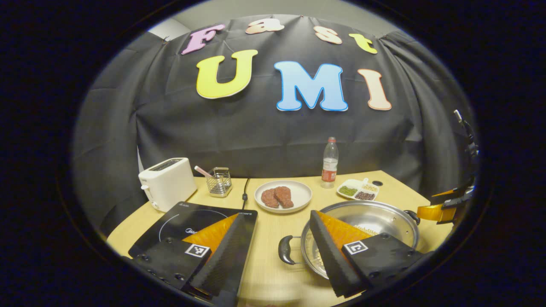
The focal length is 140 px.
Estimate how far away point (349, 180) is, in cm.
54.3
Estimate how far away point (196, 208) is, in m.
0.339
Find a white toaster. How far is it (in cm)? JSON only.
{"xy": [167, 181], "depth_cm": 37.4}
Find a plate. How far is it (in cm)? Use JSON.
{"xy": [300, 191], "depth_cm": 52.9}
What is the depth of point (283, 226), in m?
0.351
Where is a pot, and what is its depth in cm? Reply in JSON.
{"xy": [374, 216], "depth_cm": 26.3}
